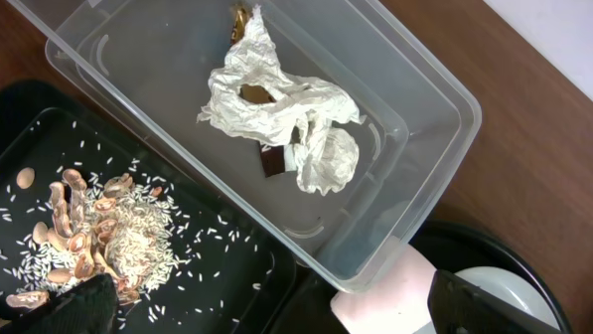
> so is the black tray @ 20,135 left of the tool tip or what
yes
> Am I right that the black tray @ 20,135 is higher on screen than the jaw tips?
yes
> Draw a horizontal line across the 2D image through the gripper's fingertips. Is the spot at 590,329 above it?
no
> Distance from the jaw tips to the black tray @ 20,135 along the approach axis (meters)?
roughly 0.188 meters
